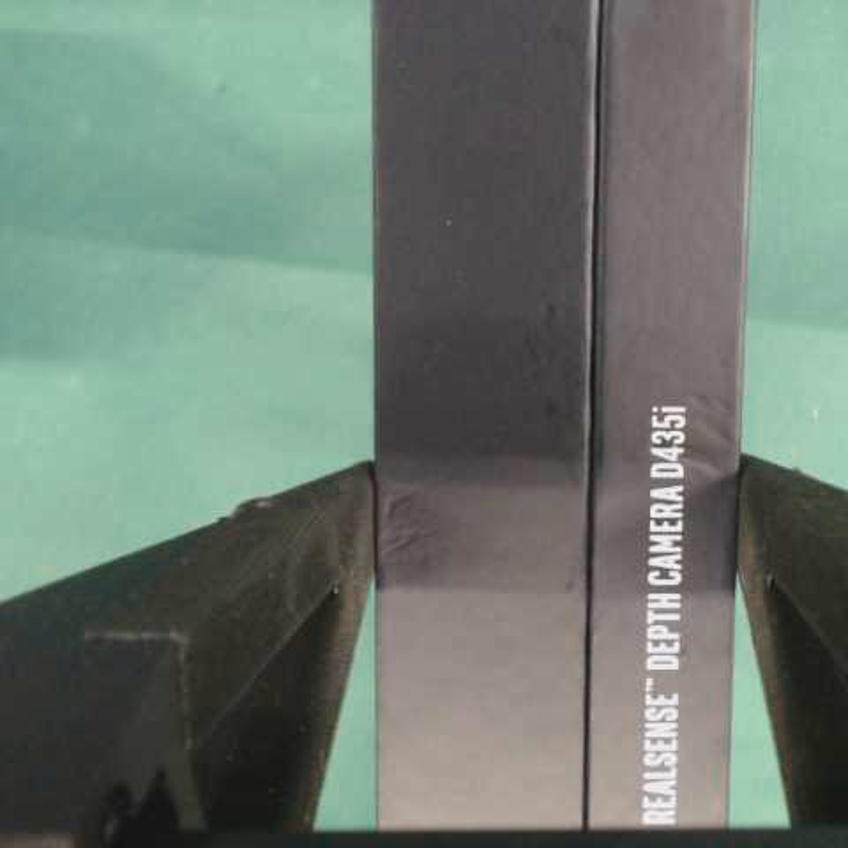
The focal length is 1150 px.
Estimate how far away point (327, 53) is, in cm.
28.5
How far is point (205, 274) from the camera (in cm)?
30.1
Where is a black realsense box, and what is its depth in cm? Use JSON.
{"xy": [562, 140], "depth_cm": 14.7}
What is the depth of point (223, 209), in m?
0.297
